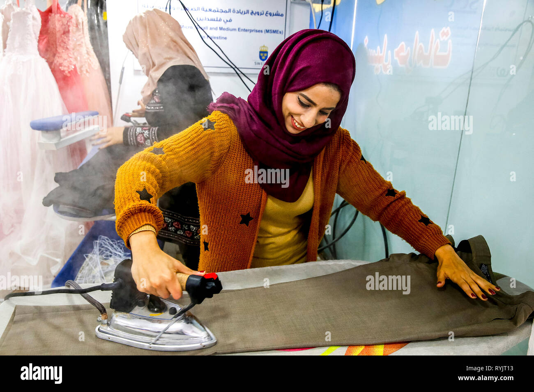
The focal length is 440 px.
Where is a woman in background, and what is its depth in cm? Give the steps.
Position in the image: (164, 120)
Endpoints: (158, 235), (171, 16)
Apparent size = √((171 − 158)² + (235 − 16)²) = 219 px
Real size ≈ 85.0 cm
Distance = focal length × real size / apparent size = 440 × 85.0 / 219 = 170.8 cm
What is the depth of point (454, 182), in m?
1.770
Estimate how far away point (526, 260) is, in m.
1.517
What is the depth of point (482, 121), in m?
1.618
